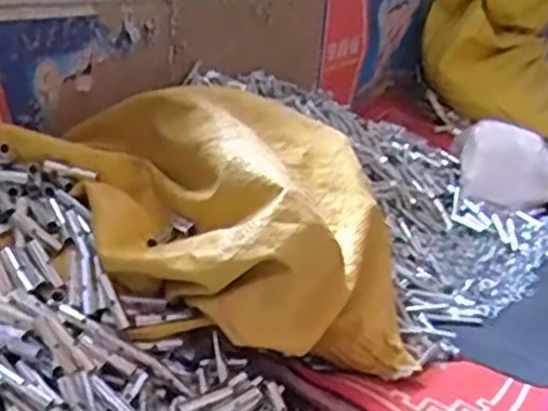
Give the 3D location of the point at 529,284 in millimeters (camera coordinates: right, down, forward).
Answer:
(279, 87, 775)

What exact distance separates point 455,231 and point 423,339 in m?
0.24

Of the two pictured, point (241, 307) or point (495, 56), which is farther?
point (495, 56)

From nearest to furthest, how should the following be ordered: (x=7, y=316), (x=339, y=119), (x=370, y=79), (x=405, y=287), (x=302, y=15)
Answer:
(x=7, y=316) < (x=405, y=287) < (x=339, y=119) < (x=302, y=15) < (x=370, y=79)

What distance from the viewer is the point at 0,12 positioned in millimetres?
640

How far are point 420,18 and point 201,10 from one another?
715 mm

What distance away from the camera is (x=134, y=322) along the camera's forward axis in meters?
0.50

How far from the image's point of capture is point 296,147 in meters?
0.64

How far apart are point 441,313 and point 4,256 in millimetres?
407

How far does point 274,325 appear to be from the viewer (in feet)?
1.62

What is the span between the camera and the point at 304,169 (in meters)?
0.62

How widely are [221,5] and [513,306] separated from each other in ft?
1.62

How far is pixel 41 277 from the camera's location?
514mm

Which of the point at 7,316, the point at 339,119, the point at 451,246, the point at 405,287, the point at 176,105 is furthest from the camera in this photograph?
the point at 339,119

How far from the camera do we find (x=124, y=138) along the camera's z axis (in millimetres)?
690

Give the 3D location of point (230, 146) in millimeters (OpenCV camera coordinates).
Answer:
(-34, -46, 554)

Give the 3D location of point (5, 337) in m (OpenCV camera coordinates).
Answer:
(-0.176, 0.087, 0.470)

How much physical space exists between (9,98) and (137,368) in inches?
12.80

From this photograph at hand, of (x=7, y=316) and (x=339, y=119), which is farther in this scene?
(x=339, y=119)

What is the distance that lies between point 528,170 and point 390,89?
1.610ft

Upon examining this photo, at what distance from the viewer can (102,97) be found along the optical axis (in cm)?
76.7

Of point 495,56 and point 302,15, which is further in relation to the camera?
point 495,56

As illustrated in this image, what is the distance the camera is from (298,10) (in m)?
1.03
